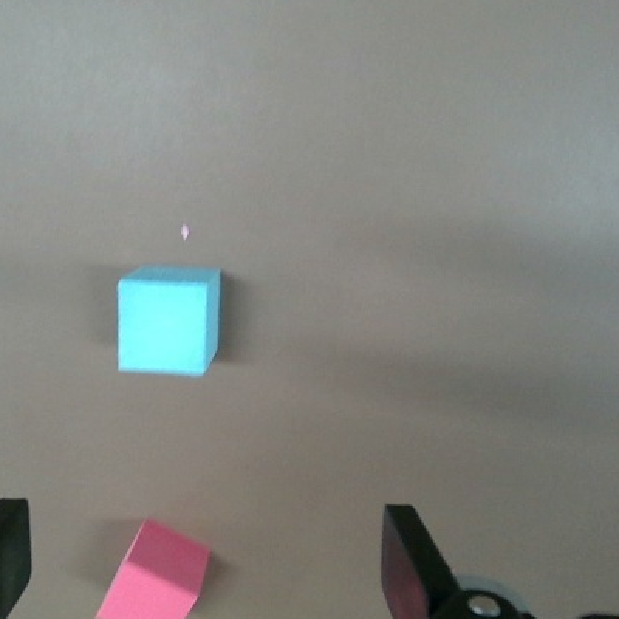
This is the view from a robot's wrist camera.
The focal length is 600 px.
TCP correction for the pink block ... Left 0.063 meters, down 0.188 meters.
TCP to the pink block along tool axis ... 0.276 meters.
